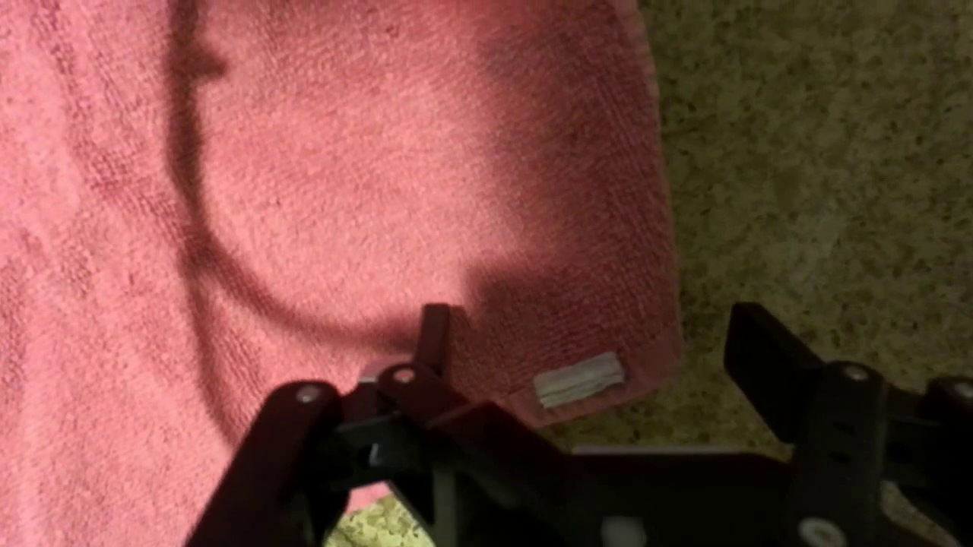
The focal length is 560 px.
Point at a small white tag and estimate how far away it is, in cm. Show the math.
Location: (580, 381)
Edge pixels: (536, 395), (623, 366)
Size in the image = √((623 - 536)² + (395 - 366)²) = 92 px
Actual size ≈ 2.8 cm
Depth = focal length · actual size / size in the image = 560 · 2.8 / 92 = 17.0 cm
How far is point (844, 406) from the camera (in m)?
0.10
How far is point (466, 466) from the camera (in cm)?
8.9
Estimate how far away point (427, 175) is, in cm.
16.7
